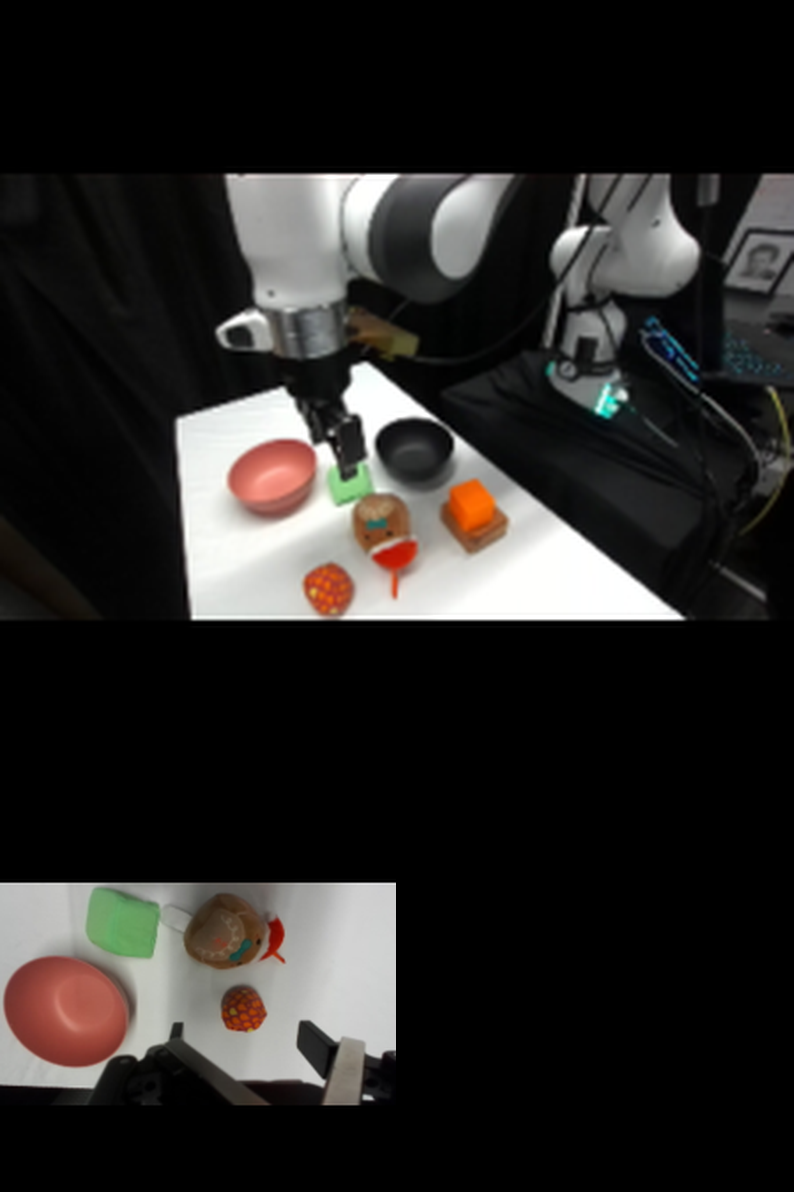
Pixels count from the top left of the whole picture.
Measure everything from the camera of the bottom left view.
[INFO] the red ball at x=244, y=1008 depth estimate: 31.6 centimetres
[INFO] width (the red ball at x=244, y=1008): 6.4 centimetres
